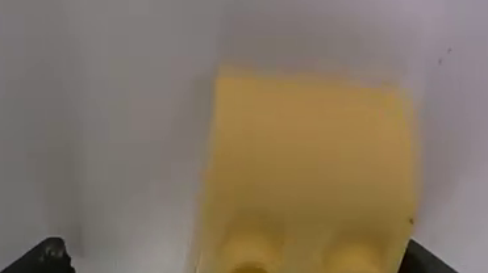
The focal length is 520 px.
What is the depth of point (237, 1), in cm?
8.3
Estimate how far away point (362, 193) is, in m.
0.07
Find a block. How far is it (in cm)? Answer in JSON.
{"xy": [308, 202], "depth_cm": 6.9}
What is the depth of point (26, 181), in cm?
9.6
